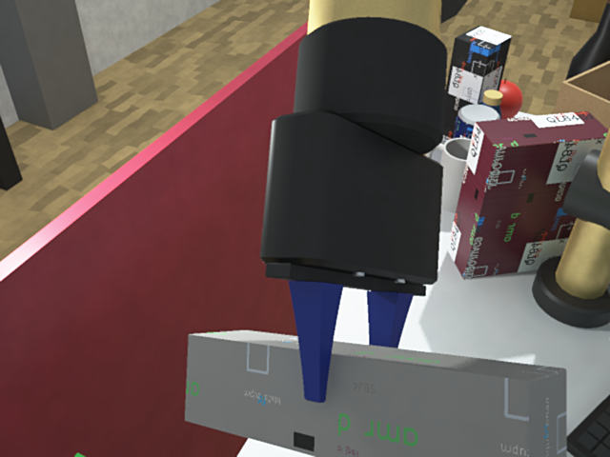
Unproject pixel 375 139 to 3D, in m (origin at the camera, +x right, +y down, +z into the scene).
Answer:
(0.031, -0.039, 0.271)

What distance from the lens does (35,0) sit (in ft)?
8.311

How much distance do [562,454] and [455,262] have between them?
2.200 ft

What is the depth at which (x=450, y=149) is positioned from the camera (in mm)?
977

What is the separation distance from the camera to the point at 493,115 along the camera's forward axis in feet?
3.217

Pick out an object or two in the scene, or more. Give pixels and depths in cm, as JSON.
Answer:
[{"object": "box", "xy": [376, 400], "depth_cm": 24.7}]

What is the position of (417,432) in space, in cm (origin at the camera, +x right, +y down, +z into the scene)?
(4.3, 7.8, 23.4)

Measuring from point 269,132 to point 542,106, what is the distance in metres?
2.431

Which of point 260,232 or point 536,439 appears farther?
point 260,232

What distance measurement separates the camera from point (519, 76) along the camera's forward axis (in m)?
3.302

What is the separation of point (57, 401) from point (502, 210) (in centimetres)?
59.4

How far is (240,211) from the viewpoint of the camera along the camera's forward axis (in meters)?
1.008

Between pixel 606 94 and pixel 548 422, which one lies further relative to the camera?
pixel 606 94

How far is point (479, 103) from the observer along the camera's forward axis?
3.492 ft

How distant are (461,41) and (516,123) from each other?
30.7 centimetres

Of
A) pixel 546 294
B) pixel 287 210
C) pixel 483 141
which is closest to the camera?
pixel 287 210

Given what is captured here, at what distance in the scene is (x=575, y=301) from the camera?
2.604 feet

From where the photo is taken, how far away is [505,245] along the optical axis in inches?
33.10
